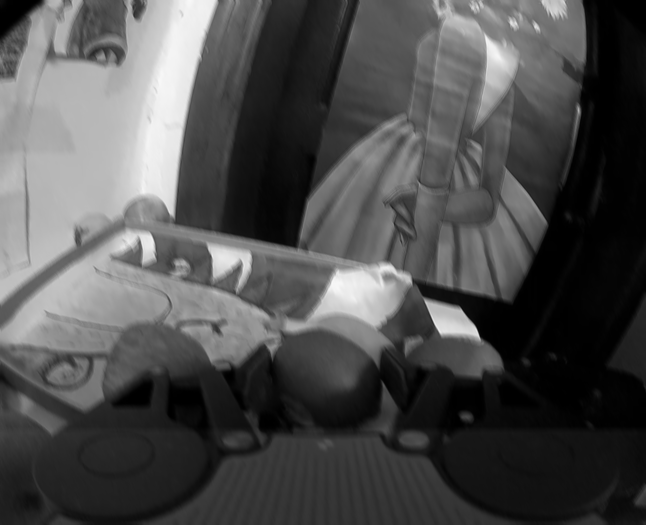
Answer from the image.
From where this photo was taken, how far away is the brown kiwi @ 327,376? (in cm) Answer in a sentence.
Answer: The distance from the camera to the brown kiwi @ 327,376 is 11.8 cm.
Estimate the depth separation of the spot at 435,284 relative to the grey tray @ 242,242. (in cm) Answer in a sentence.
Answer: Depth-wise, the spot at 435,284 exceeds the grey tray @ 242,242 by 35.5 cm.
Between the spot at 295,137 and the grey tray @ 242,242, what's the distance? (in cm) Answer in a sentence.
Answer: The spot at 295,137 and the grey tray @ 242,242 are 32.8 cm apart.
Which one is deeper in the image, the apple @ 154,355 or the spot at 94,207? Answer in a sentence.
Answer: Of the spot at 94,207 and the apple @ 154,355, the camera is farther from the spot at 94,207.
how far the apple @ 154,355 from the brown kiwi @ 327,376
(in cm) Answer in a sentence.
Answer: As the crow flies, the apple @ 154,355 to the brown kiwi @ 327,376 is 7.9 cm.
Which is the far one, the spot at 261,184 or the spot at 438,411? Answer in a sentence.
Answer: For the spot at 261,184 versus the spot at 438,411, the deeper object is the spot at 261,184.
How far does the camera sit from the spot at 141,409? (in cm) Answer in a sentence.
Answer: The photo places the spot at 141,409 at a depth of 6.6 cm.
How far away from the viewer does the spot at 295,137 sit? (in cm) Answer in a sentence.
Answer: The distance from the camera to the spot at 295,137 is 55.1 cm.
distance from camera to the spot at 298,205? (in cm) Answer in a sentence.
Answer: The distance between the lens and the spot at 298,205 is 61.6 cm.
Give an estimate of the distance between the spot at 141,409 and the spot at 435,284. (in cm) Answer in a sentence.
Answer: From the spot at 141,409 to the spot at 435,284 it is 69.9 cm.
